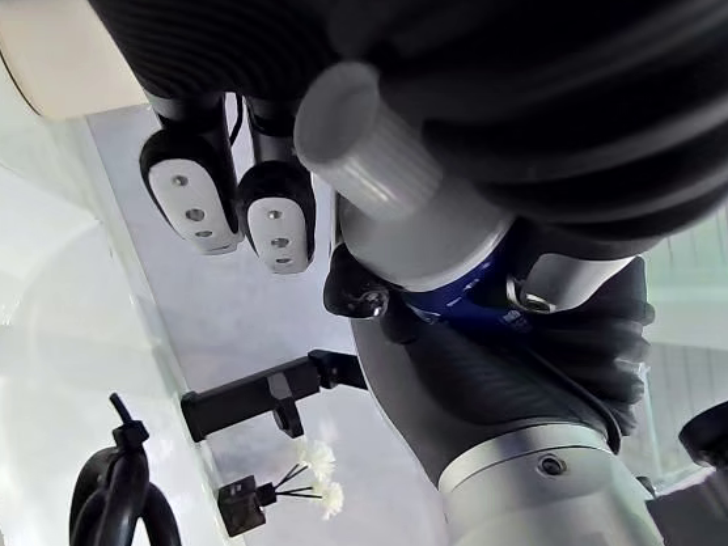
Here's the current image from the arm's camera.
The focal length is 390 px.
The camera sees pixel [561, 333] at a depth of 13 centimeters.
The depth gap between pixel [527, 270] and the farther pixel [495, 369] is 3 centimeters.
The distance between the camera and pixel [212, 98] comes out to 9 centimeters.
The camera is separated from pixel [629, 229] by 6 centimeters.
From the viewpoint of this photo, pixel [676, 504] is 9 centimeters away.
